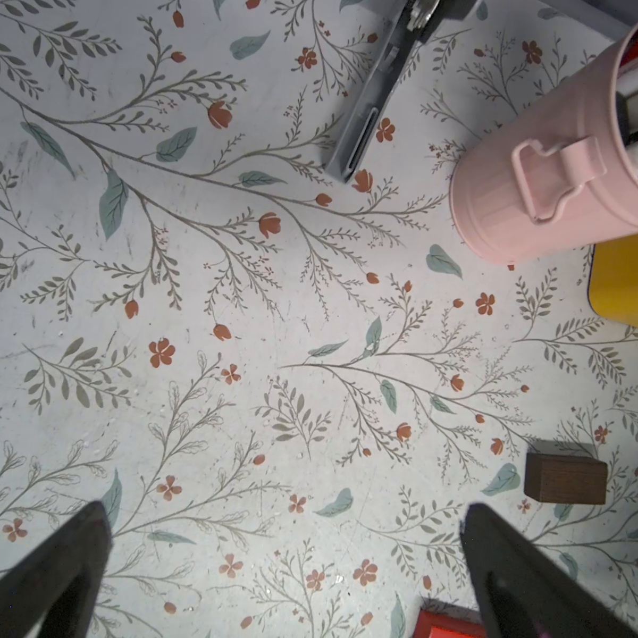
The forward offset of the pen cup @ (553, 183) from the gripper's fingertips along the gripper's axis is 13 centimeters.
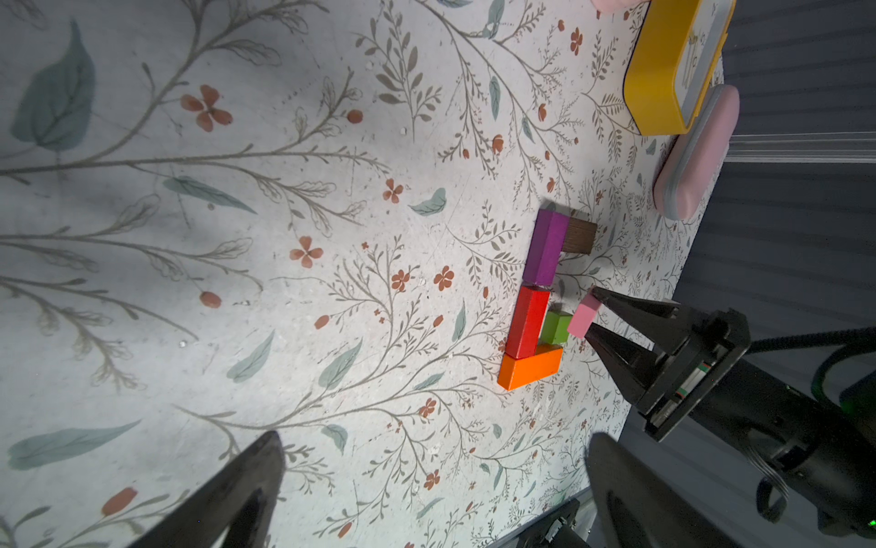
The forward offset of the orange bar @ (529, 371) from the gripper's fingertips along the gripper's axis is 16 centimeters.
